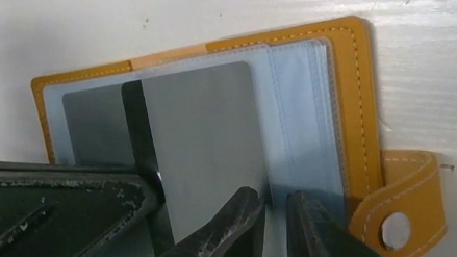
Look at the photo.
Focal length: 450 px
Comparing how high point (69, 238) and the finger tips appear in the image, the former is lower.
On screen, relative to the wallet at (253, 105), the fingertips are lower.
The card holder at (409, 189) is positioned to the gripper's right.
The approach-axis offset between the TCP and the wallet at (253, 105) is 27 millimeters.
